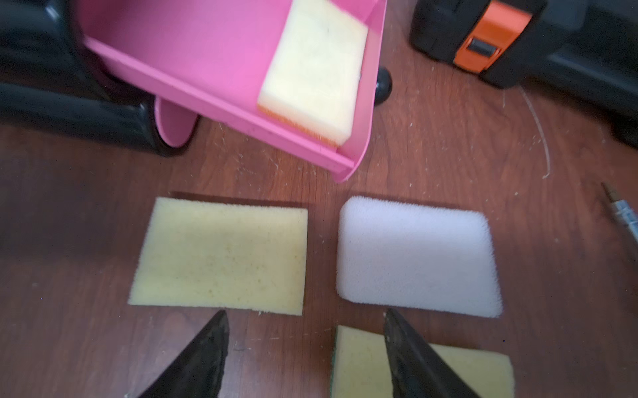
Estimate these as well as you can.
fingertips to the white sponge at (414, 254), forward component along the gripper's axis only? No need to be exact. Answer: The axial distance from the jaws to the white sponge at (414, 254) is 7 cm.
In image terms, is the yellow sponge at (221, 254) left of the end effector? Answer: Yes.
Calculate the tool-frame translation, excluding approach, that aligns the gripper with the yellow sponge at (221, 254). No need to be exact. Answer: To center the yellow sponge at (221, 254) on the tool axis, the gripper moves 6 cm left and 2 cm down.
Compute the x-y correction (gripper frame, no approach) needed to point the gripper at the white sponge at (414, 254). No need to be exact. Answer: The alignment correction needed for the white sponge at (414, 254) in the end effector's frame is 8 cm right and 3 cm down.
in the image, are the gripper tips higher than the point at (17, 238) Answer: No.
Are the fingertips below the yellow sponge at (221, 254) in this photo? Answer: Yes.
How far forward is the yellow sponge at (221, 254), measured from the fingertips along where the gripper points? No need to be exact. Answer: In the pointing direction, the distance still to close between the jaws and the yellow sponge at (221, 254) is 7 cm.
